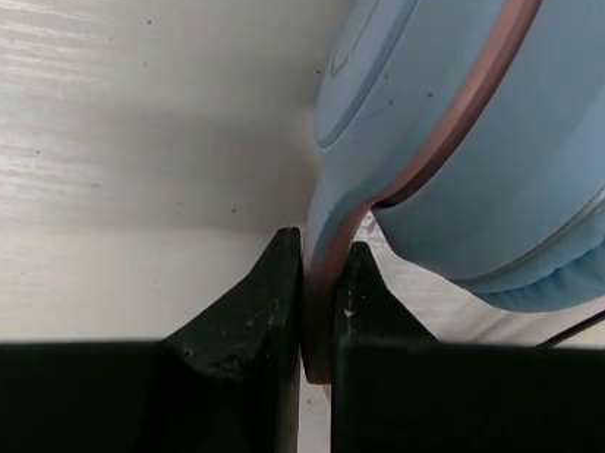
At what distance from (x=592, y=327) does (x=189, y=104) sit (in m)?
0.163

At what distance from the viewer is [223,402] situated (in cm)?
4.9

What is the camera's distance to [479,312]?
0.620 ft

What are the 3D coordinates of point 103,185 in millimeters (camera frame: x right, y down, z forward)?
(-47, -10, 141)

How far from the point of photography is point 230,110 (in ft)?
0.451

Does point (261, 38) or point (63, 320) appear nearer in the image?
point (261, 38)

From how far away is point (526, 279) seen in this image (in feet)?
0.304

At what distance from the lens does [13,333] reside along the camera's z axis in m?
0.158

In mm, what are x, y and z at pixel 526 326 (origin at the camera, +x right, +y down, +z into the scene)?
(78, 35, 197)

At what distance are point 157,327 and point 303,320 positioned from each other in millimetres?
65

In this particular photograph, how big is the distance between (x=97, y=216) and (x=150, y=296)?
0.028m

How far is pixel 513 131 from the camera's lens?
0.251ft

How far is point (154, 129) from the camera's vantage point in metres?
0.136

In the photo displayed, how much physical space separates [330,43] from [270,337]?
77 millimetres

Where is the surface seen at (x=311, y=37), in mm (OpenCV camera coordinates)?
(2, -44, 132)

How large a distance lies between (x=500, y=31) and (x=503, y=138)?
1.5 centimetres

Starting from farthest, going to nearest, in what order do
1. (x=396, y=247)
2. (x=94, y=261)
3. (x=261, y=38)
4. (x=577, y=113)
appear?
1. (x=94, y=261)
2. (x=261, y=38)
3. (x=396, y=247)
4. (x=577, y=113)

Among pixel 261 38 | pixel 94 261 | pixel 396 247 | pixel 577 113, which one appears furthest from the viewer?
pixel 94 261

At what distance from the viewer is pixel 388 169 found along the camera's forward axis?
9.3 centimetres

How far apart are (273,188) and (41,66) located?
2.35 inches

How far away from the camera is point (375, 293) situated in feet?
0.342

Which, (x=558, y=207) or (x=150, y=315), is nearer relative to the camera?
(x=558, y=207)

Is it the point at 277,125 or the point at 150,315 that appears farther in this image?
the point at 150,315
